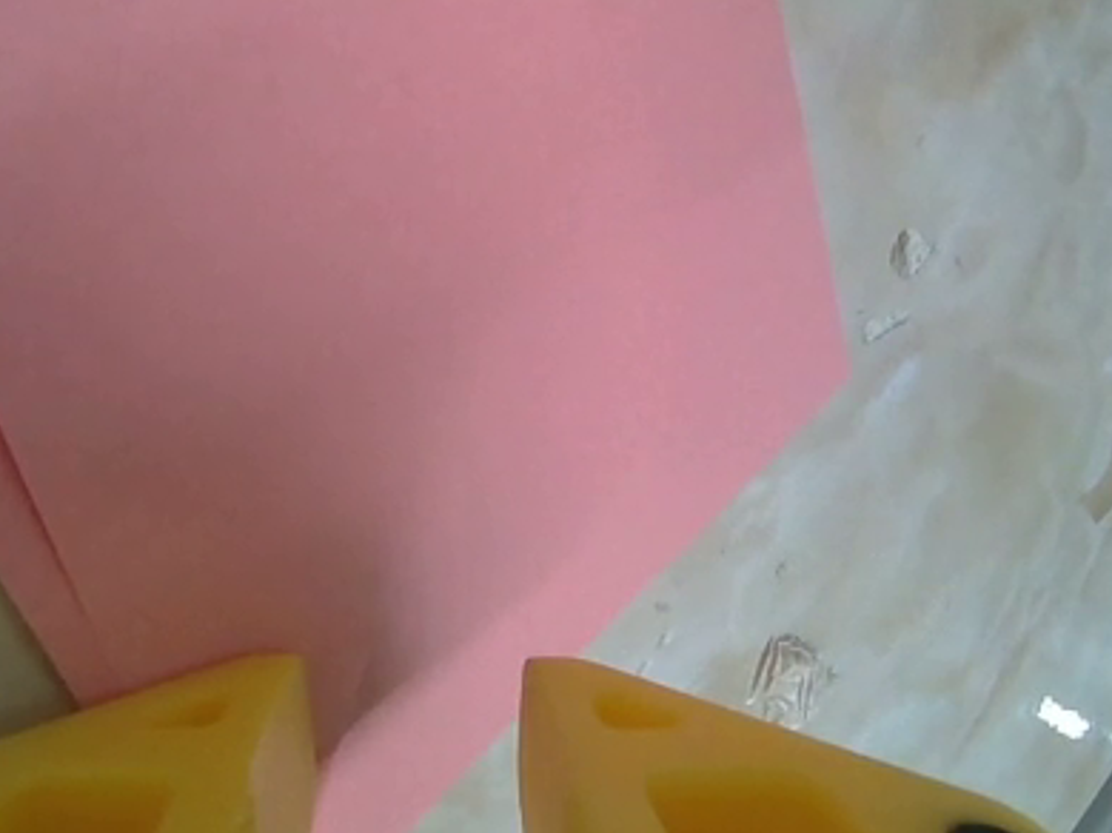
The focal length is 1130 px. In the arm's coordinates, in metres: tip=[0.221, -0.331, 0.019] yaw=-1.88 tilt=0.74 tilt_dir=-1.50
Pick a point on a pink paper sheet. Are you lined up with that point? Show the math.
Pink paper sheet: at (580, 280)
Spot straight below the gripper: (362, 675)
Offset right in the image ≈ 0.025 m
Offset up in the image ≈ 0.032 m
Image right, in the arm's axes = (cos(yaw), sin(yaw)) = (cos(-1.88), sin(-1.88)) = (-0.304, -0.953)
Image up, in the arm's axes = (-sin(yaw), cos(yaw)) = (0.953, -0.304)
Move = offset right × image right + offset up × image up = 0.025 × (-0.304, -0.953) + 0.032 × (0.953, -0.304) = (0.023, -0.034) m
Target = tip + move = (0.221, -0.331) + (0.023, -0.034) = (0.244, -0.365) m
Length of the move = √(0.023² + (-0.034)²) = 0.041 m
Lined up (within 0.02 m)? 0.041 ≥ 0.02, so no
